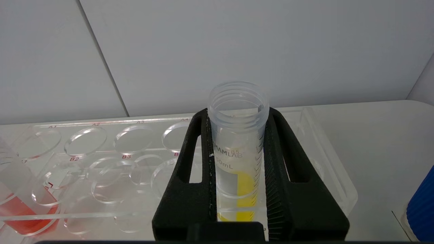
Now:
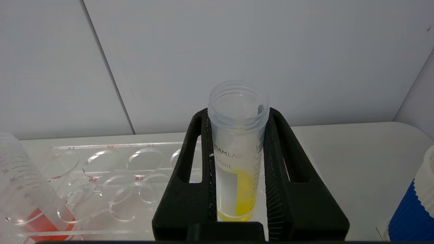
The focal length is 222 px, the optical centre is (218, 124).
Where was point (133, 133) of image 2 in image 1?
[127, 115]
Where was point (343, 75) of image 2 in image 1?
[353, 48]
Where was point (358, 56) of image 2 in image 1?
[371, 26]
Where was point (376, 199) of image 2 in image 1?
[391, 180]
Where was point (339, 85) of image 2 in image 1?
[348, 59]
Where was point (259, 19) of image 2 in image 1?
out of view
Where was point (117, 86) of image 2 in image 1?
[107, 63]
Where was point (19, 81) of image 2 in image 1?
out of view
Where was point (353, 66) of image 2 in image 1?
[365, 37]
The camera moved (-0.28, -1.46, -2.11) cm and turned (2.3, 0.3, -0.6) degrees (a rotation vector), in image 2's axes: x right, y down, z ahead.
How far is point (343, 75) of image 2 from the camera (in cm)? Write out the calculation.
In image 1: (353, 48)
Lens distortion: small
Without the rotation = (353, 48) rotated by (-2.3, -0.3, 0.6) degrees = (350, 59)
Parallax in y = 59 - 75 = -16 px
Pixels from centre = 59 - 124 = -65 px
Depth = (focal length × move down - pixels from centre × move ahead) / parallax = (222 × (-1.46) - (-65) × (-2.11)) / (-16) = (-324.12 - 137.15) / (-16) = -461.27 / (-16) = 28.8 cm
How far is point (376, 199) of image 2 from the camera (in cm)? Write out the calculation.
In image 1: (391, 180)
Lens distortion: small
Without the rotation = (391, 180) rotated by (-2.3, -0.3, 0.6) degrees = (390, 191)
Parallax in x = 390 - 376 = 14 px
Pixels from centre = 390 - 218 = 172 px
Depth = (focal length × move right - pixels from centre × move ahead) / parallax = (222 × (-0.28) - 172 × (-2.11)) / 14 = (-62.16 - (-362.92)) / 14 = 300.76 / 14 = 21.5 cm
